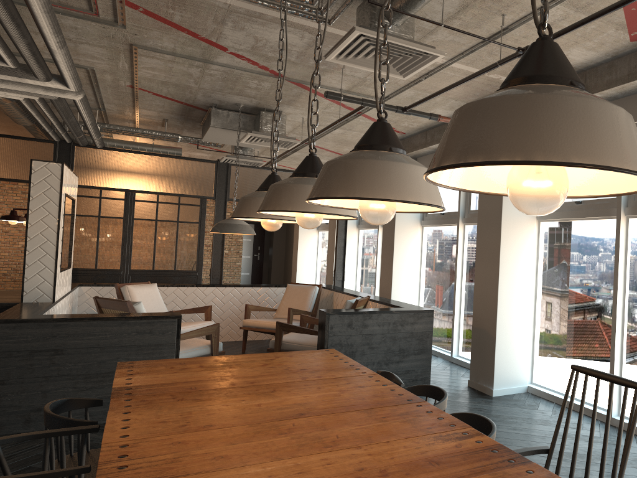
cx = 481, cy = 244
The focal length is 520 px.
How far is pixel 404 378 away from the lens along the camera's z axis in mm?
5402

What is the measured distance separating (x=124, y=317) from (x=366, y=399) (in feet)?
9.68

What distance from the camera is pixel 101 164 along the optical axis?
24.2 ft

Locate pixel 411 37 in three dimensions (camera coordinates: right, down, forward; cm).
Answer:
(-47, -134, 337)

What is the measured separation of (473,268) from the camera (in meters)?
6.74

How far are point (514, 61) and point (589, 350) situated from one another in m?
2.73

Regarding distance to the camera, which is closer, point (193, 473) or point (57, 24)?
point (193, 473)

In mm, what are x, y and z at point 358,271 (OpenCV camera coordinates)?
(-2455, 544, 10251)

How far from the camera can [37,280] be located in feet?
15.3

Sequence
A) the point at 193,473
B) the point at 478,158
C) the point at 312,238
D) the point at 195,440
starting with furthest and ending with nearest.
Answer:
the point at 312,238, the point at 195,440, the point at 193,473, the point at 478,158

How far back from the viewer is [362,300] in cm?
576

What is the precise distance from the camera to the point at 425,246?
790 cm

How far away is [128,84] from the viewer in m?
5.60

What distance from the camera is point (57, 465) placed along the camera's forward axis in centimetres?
219

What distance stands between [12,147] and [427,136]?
547cm

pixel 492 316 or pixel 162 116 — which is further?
pixel 162 116

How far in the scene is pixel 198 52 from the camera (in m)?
4.55

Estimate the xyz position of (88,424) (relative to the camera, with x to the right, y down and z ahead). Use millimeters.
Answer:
(-1578, 720, 2073)

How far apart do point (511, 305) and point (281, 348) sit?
2480 millimetres

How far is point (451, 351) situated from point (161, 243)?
5461 millimetres

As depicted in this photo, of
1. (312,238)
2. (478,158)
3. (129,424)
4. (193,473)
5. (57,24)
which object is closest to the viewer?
(478,158)

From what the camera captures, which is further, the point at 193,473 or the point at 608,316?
the point at 608,316

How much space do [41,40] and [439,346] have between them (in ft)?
17.7
